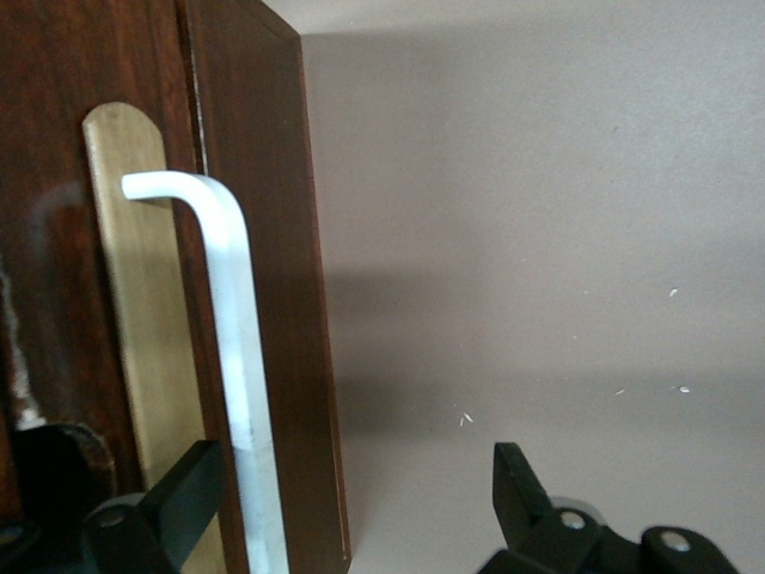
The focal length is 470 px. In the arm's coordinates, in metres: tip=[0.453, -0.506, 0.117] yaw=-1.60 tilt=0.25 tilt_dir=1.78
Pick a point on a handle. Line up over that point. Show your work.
Handle: pixel (233, 335)
Going straight down, the gripper lands at: (418, 363)
Error right in the image ≈ -0.028 m
Error up in the image ≈ 0.054 m
Image right, in the arm's axes = (cos(yaw), sin(yaw)) = (cos(-1.60), sin(-1.60)) = (-0.029, -1.000)
Image up, in the arm's axes = (-sin(yaw), cos(yaw)) = (1.000, -0.029)
Move = error right * image right + error up * image up = -0.028 * (-0.029, -1.000) + 0.054 * (1.000, -0.029) = (0.055, 0.026) m
Goal = tip + move = (0.453, -0.506) + (0.055, 0.026) = (0.508, -0.480) m
Length of the move = sqrt(0.055^2 + 0.026^2) = 0.061 m
Already lined up (within 0.02 m)? 0.061 >= 0.02, so no
